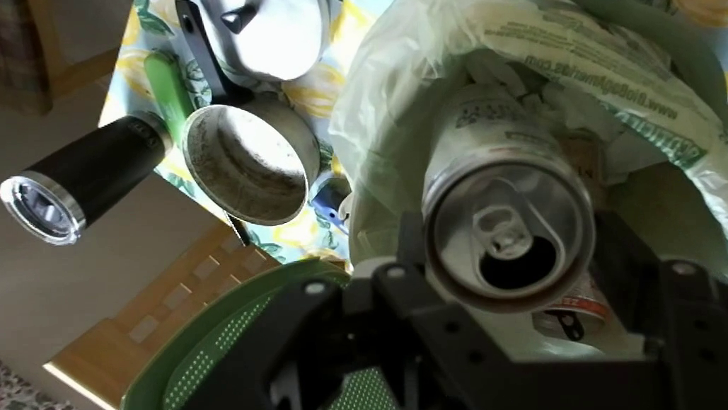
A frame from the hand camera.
Sweeping across the picture rightward, which of the lid at (258,5) or the black tumbler at (88,175) gets touched first?
The black tumbler
Moving rightward in the image from the black tumbler at (88,175), is the gripper heading away from or toward the lid at (258,5)?
Toward
